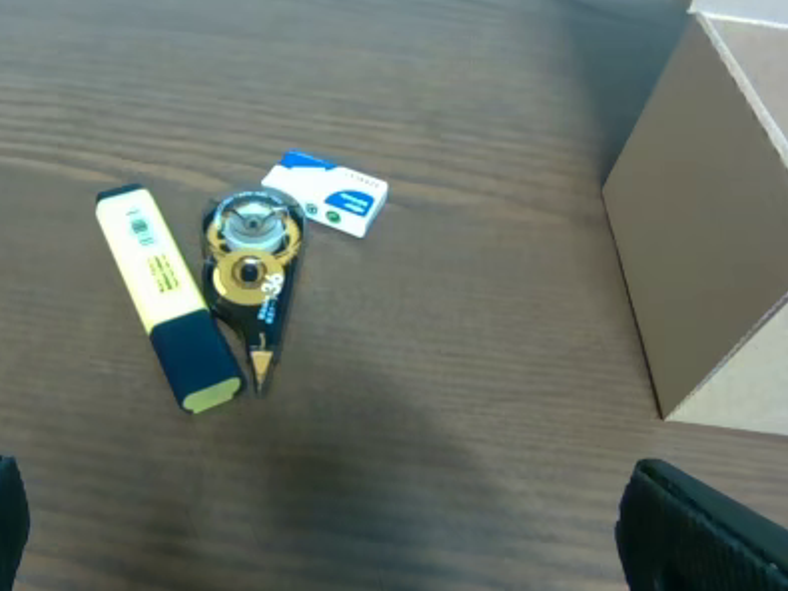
Q1. Gripper shoves the yellow highlighter near (200,366) sideways, camera view: which way does it go, left or right?
A1. Left

Q2. Dragging the cardboard box near (781,180) to the right in the image: toward the centre or away from the centre?
A2. Away from the centre

